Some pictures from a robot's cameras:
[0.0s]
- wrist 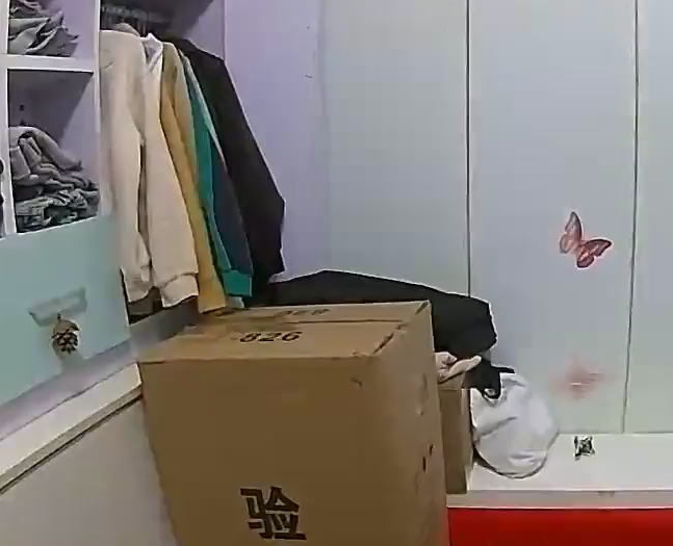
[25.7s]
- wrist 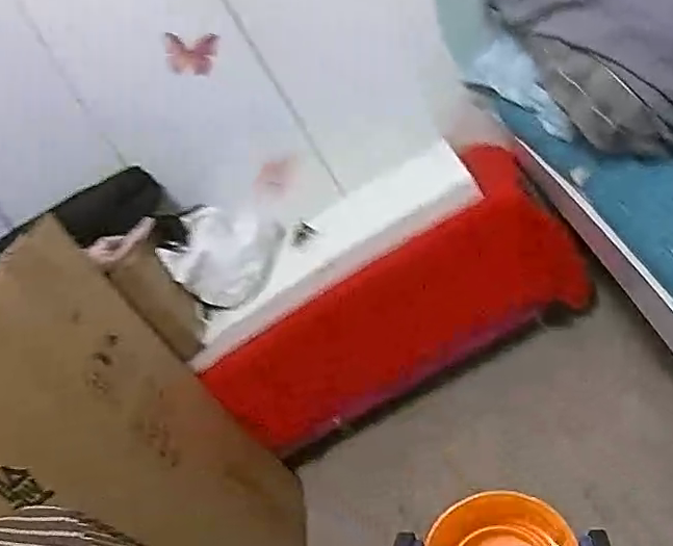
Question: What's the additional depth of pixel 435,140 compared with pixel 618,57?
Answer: 710 mm.

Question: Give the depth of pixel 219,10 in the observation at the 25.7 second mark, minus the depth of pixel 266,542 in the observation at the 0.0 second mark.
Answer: 309 mm.

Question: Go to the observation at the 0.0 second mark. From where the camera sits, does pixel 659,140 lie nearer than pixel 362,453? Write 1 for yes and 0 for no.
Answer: 0

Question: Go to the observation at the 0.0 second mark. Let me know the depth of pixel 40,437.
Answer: 900 mm.

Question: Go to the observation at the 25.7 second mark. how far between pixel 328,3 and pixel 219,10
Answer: 238 mm.

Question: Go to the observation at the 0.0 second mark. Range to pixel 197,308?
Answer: 1350 mm.

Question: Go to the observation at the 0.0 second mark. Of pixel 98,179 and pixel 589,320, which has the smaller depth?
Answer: Pixel 98,179.

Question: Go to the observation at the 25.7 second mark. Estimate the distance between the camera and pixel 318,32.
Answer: 1371 mm.

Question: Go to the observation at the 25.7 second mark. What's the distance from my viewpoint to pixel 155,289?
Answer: 1305 mm.

